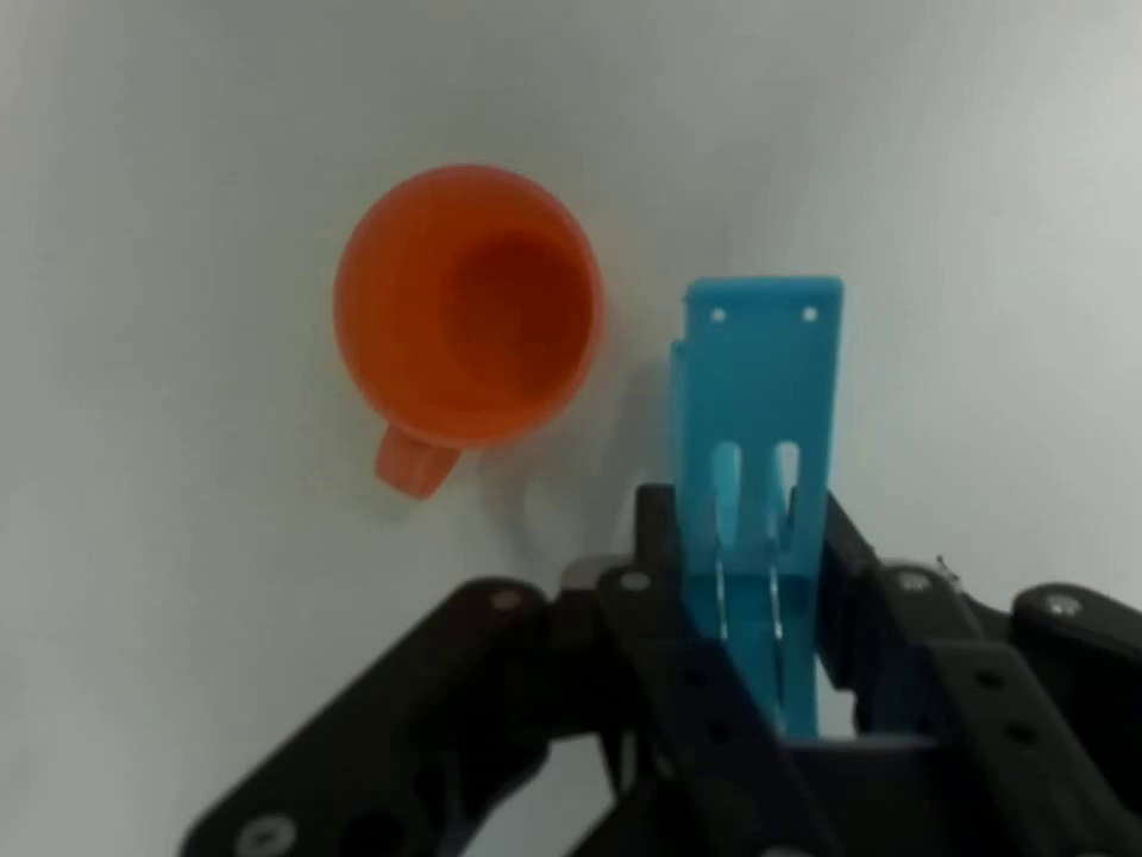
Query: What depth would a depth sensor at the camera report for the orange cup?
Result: That's 21.7 centimetres.
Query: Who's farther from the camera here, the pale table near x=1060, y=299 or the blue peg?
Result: The pale table is further.
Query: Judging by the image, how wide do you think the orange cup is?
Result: Something like 6.1 centimetres.
